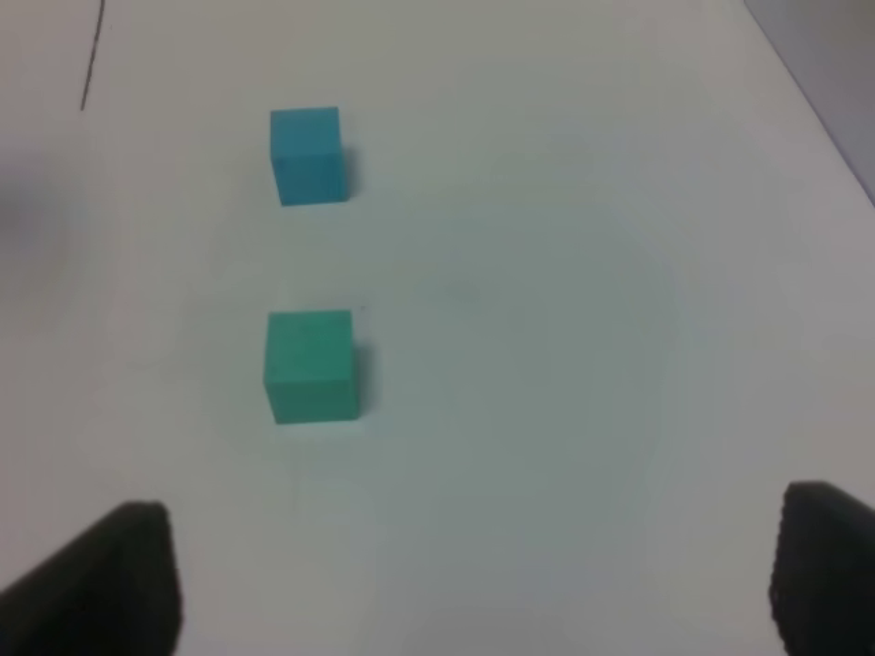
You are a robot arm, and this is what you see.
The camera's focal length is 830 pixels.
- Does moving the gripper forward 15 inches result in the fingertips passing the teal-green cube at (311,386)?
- Yes
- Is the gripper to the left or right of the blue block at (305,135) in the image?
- Right
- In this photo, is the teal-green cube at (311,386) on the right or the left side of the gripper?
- Left
